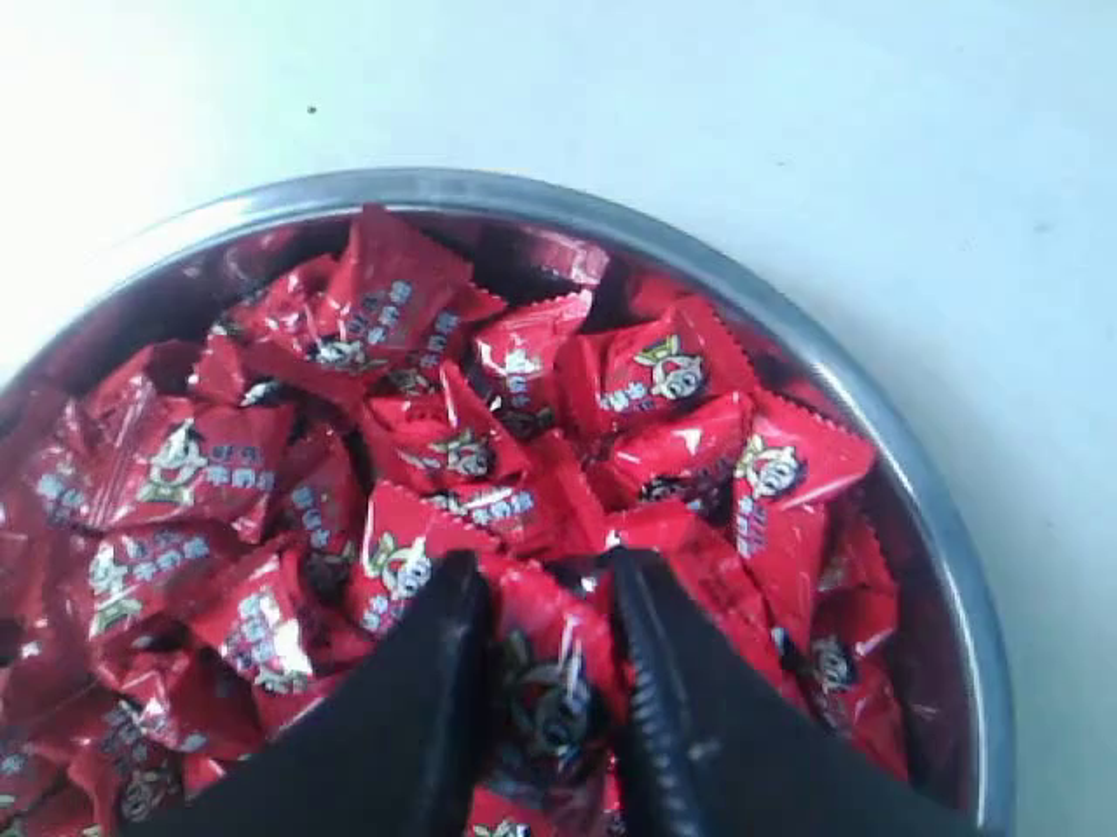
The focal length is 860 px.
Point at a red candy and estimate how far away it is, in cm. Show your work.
Location: (517, 347)
Edge pixels: (527, 305), (557, 407)
Span in the image = √((557 - 527)² + (407 - 305)²) = 106 px
Physical span ≈ 2.4 cm
Distance = focal length × physical span / span in the image = 860 × 2.4 / 106 = 19.5 cm
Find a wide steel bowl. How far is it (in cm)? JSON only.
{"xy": [948, 666], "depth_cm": 17.2}
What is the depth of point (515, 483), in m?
0.19
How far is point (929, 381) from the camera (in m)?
0.20
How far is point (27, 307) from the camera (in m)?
0.21
